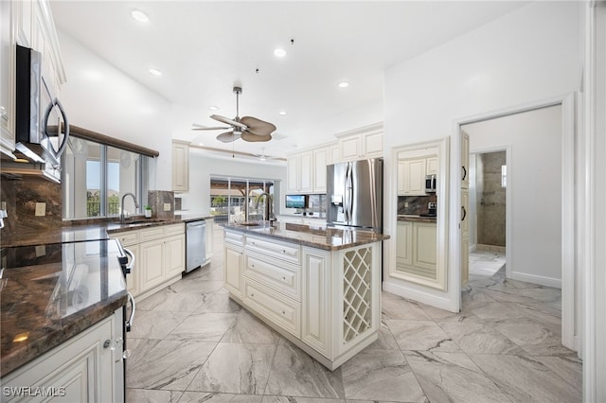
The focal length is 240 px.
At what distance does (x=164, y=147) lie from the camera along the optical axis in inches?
157

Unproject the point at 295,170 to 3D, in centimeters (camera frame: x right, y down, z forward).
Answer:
(-16, -70, 541)

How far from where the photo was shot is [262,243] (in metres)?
2.19

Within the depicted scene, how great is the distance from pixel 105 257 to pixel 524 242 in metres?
4.91

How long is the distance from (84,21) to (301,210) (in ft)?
14.4

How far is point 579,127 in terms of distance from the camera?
72.2 inches

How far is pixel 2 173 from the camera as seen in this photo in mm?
1789

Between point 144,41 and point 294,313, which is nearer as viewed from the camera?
point 294,313

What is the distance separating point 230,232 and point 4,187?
1.87 metres

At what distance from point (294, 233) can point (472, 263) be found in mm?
4181

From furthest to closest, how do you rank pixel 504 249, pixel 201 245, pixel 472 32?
1. pixel 504 249
2. pixel 201 245
3. pixel 472 32

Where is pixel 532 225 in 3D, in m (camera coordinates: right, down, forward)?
(3.37, 0.35, 3.50)

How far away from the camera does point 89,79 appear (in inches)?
110

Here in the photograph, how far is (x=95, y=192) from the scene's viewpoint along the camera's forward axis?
305cm

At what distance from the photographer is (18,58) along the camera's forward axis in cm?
104

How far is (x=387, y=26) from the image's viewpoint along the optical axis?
239 centimetres

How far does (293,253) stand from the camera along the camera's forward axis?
187 centimetres

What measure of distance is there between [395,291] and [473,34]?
301 cm

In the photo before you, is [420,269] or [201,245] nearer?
[420,269]

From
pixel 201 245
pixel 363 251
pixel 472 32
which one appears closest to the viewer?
pixel 363 251

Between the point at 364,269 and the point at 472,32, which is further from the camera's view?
the point at 472,32

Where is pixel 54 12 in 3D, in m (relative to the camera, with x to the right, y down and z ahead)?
(-2.31, -1.76, 2.22)

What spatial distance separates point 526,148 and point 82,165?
6126mm
